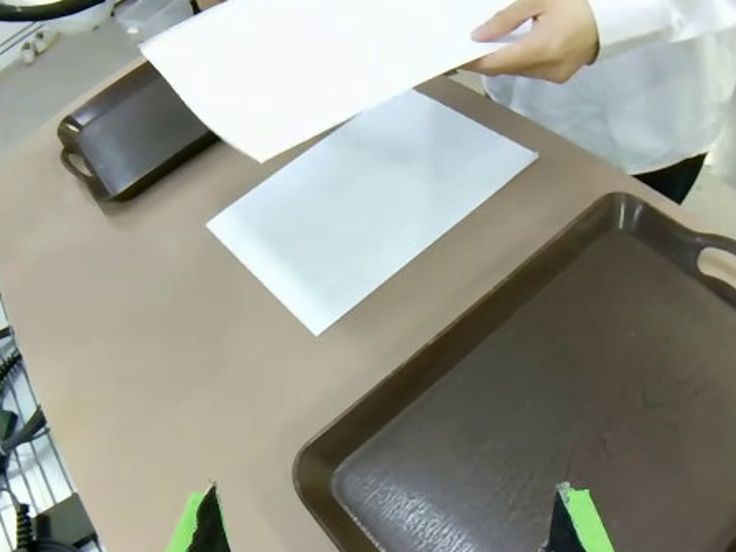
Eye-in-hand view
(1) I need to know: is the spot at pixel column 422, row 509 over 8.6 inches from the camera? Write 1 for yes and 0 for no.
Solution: 1
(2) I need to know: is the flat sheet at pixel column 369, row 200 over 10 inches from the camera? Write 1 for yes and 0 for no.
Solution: 1
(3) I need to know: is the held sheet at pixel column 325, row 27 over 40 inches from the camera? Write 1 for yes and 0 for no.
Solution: 0
